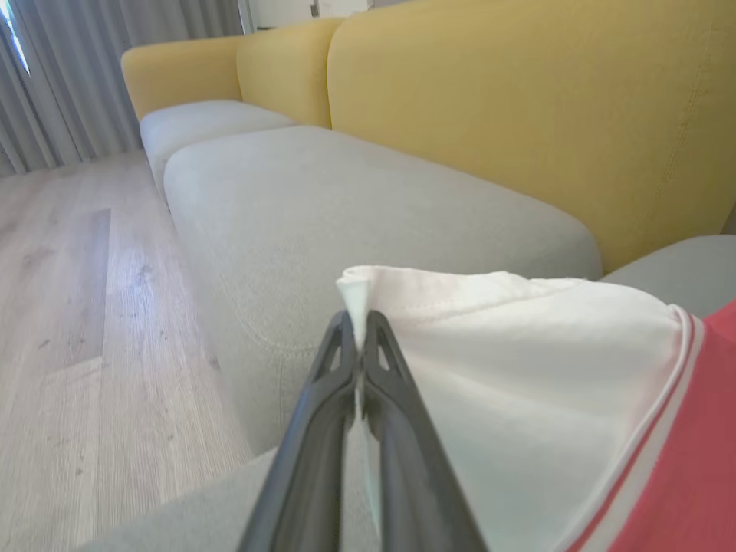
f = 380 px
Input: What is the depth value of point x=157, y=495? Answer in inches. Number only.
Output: 22.6
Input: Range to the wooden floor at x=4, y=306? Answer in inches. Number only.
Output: 42.3
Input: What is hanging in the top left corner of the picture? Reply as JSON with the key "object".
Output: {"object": "curtain"}
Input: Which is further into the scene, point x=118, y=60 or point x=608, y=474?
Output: point x=118, y=60
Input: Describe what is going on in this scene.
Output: A gripper is pinching the edge of a white and red piece of fabric in front of a long sofa. The sofa has yellow backrests and grey seat cushions, and it stands on a light wood floor. Grey drapes hang in the background.
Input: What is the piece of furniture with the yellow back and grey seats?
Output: A sofa
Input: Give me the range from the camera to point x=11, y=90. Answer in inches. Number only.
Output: 91.6
